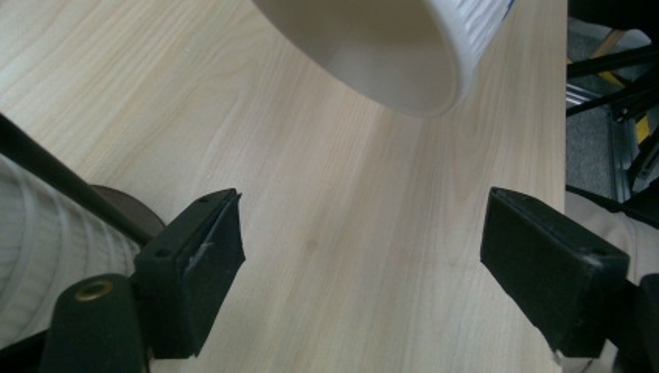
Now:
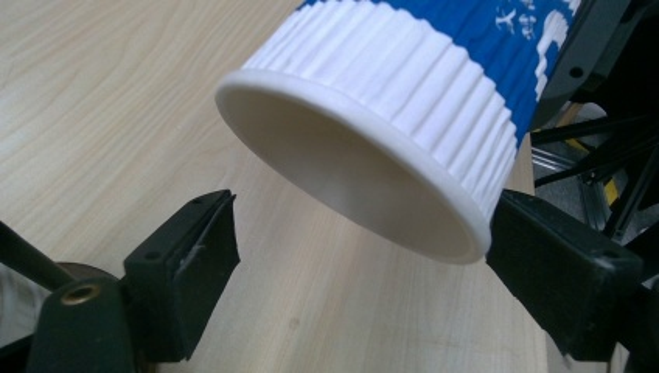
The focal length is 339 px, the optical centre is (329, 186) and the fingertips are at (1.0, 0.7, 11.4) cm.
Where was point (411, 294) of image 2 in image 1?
[429, 219]
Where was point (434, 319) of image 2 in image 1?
[452, 242]
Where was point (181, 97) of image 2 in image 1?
[186, 16]
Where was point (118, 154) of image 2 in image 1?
[127, 78]
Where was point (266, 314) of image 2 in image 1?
[285, 236]
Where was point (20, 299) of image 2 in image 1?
[42, 205]
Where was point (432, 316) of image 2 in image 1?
[451, 239]
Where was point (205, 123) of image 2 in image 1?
[215, 45]
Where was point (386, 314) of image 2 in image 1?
[404, 239]
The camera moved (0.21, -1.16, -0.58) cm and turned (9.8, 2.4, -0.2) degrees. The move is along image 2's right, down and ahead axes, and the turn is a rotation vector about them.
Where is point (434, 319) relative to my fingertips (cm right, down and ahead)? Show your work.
Match in image 1: (452, 242)
Lens distortion: small
Without the rotation = (452, 242) rotated by (-9.8, -2.4, 0.2) degrees = (441, 303)
Parallax in y = 303 - 319 = -16 px
Pixels from centre = 303 - 186 = 117 px
Depth = (focal length * move down - pixels from centre * move ahead) / parallax = (339 * (-1.16) - 117 * (-0.58)) / (-16) = (-393.24 - (-67.86)) / (-16) = -325.38 / (-16) = 20.3 cm
Right of the camera = (x - centre x) * depth / focal length = (434 - 329) * 20.3 / 339 = 6.3 cm
Down from the camera = (y - centre y) * depth / focal length = (319 - 186) * 20.3 / 339 = 8.0 cm
Offset = (right, down, depth) - fingertips = (6.3, 8.0, 20.3) - (1.0, 0.7, 11.4) = (5.3, 7.3, 8.9) cm
Would the fingertips close on that exact spot? no
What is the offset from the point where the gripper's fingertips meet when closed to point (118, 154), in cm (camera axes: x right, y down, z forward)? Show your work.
Match in image 1: (127, 78)
Lens distortion: small, but the parallax is too slight for a reliable depth
Depth by eye ~ 22.7 cm
Right of the camera ~ -14.3 cm
Down from the camera ~ -2.2 cm
Offset = (right, down, depth) - fingertips = (-14.3, -2.2, 22.7) - (1.0, 0.7, 11.4) = (-15.3, -2.9, 11.3) cm
Would the fingertips close on that exact spot? no
